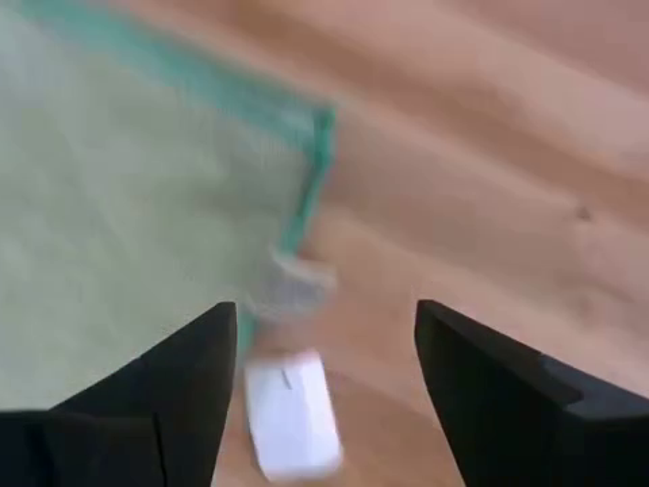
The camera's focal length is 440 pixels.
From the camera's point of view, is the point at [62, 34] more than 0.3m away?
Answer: nope
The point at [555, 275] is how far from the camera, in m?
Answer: Maybe 0.182m.
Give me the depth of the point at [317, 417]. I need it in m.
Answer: About 0.185m.
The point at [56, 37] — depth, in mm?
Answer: Maybe 169mm.
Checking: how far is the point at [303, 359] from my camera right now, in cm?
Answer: Depth: 18.3cm.
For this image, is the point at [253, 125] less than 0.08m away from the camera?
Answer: nope
